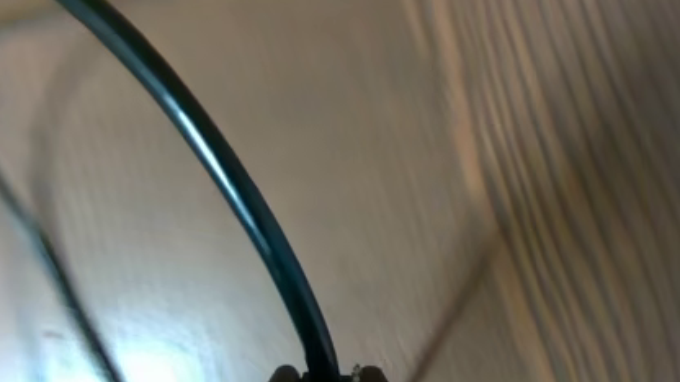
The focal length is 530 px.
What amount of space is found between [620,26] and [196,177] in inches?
7.45

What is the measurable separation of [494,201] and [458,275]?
1.32 inches

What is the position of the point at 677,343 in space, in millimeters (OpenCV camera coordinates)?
(135, 61, 211)

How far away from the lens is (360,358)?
20.9 centimetres

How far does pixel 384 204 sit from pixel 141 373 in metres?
0.12

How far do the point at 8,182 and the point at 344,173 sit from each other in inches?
5.51

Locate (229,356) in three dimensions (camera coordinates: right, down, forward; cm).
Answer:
(-4.4, 6.6, 20.9)

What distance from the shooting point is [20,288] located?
0.21m

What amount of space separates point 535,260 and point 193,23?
0.17m

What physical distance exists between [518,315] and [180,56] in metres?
0.18

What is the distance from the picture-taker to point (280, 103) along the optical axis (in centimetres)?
22.3

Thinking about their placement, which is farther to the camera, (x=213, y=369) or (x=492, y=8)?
(x=492, y=8)

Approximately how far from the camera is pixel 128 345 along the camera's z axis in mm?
210

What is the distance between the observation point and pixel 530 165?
0.22 meters

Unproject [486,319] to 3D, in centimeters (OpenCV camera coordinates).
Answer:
(5.9, 5.1, 21.2)

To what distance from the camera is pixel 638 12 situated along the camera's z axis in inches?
9.02

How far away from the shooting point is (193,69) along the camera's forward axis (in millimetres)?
225

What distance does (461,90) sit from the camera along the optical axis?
22.4 cm

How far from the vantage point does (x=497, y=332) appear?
0.21 meters
